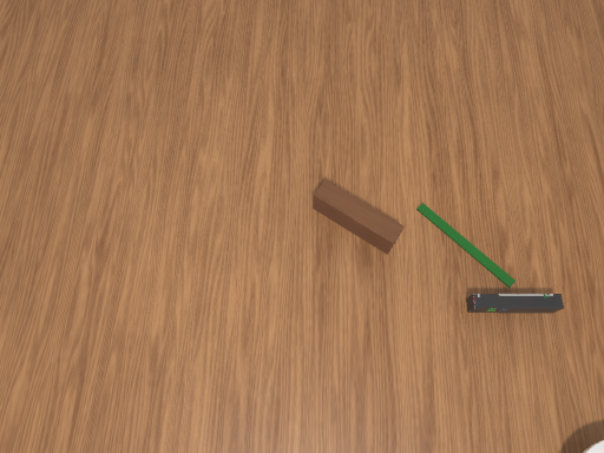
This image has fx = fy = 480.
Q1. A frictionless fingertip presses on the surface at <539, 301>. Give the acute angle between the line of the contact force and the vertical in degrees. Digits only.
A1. 2

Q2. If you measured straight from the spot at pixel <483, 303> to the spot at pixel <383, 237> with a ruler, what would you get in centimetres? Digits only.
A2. 10.7

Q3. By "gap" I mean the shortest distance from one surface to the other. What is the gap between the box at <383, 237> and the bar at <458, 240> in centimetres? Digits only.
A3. 3.8

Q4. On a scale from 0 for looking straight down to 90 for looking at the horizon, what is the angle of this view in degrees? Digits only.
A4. 21

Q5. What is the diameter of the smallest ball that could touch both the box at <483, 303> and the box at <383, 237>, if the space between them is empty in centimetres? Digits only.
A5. 8.4

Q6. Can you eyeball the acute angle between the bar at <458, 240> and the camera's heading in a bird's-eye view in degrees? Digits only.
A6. 45

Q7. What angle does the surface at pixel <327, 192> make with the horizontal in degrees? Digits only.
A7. 1

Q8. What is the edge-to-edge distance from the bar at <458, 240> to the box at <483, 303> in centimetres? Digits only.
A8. 1.1

